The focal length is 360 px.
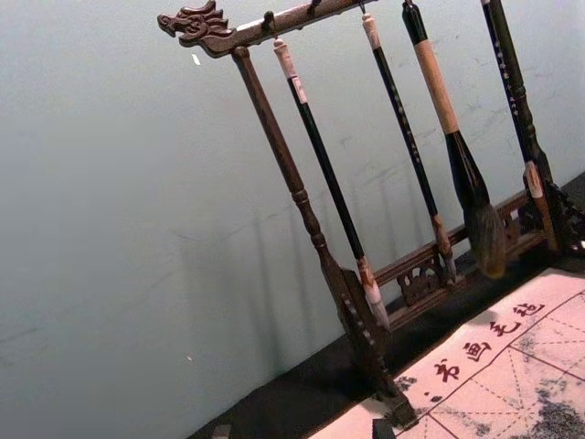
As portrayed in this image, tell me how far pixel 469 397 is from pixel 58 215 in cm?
34.6

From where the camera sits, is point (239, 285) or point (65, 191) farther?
point (239, 285)

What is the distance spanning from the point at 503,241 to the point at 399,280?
0.076 m

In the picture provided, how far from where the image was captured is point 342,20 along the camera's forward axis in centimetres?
37.9

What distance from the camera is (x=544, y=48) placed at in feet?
1.534

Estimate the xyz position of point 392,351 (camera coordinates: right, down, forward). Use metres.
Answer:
(0.074, 0.104, 0.270)

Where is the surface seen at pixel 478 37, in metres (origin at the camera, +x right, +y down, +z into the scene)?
(0.225, -0.215, 0.436)

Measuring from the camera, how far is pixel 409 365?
0.831 feet

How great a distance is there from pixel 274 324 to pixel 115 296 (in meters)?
0.164

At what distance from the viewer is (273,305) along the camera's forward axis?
1.292 feet

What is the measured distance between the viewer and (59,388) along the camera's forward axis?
0.342m

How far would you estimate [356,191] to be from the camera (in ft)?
1.354

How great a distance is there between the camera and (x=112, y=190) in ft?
1.083

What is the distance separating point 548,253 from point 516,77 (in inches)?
5.65

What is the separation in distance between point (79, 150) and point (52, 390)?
23.0 cm

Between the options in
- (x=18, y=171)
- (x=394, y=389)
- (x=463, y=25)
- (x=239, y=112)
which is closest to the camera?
(x=394, y=389)

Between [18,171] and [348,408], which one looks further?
[18,171]

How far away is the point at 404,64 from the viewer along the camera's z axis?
414 millimetres

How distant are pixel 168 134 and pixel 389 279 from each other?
23.7cm

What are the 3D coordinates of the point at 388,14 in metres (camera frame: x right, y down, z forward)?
(0.105, -0.224, 0.401)

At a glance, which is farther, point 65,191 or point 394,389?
point 65,191

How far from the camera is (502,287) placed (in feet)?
0.896

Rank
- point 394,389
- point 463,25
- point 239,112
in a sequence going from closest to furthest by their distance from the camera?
point 394,389, point 239,112, point 463,25
